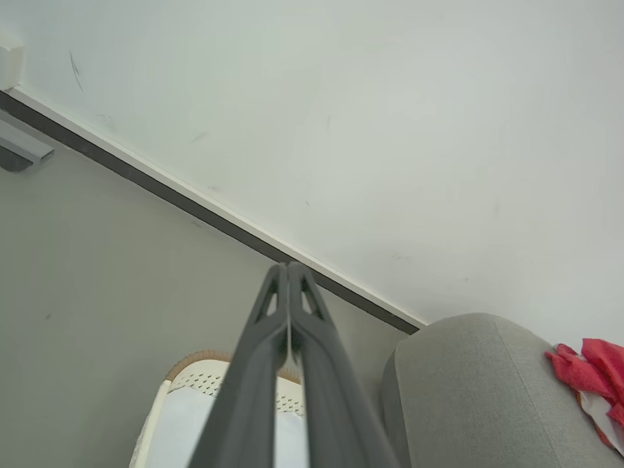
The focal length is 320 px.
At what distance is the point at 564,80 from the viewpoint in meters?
0.601

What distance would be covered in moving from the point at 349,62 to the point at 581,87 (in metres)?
0.421

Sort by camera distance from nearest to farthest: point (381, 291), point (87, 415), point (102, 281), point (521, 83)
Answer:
point (87, 415) → point (102, 281) → point (521, 83) → point (381, 291)

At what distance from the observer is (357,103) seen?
0.625 meters

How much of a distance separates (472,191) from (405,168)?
16.0cm

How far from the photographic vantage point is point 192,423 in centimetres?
42.0

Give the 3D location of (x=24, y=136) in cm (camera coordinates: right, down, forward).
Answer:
(-52.2, -17.9, 52.2)

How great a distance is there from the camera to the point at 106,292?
0.519 m

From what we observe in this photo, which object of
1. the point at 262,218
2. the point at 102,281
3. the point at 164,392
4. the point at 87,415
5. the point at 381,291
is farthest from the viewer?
the point at 381,291

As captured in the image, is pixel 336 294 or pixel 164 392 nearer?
pixel 164 392

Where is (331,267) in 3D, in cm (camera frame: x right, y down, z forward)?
(5.2, 9.2, 87.3)

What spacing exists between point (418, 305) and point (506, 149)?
477mm

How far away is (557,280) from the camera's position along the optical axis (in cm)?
87.6

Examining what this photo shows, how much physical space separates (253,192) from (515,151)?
551mm

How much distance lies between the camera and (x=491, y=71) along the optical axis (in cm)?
59.4

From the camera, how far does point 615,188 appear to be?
71.8 centimetres

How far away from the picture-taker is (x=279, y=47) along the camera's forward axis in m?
0.570

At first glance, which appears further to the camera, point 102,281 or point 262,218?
point 262,218

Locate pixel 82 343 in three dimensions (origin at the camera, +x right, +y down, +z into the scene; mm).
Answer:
(-352, 168, 443)

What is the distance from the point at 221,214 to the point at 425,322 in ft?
2.251

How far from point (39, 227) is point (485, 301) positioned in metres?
1.078

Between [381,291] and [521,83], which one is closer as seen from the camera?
[521,83]

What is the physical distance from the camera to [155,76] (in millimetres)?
592
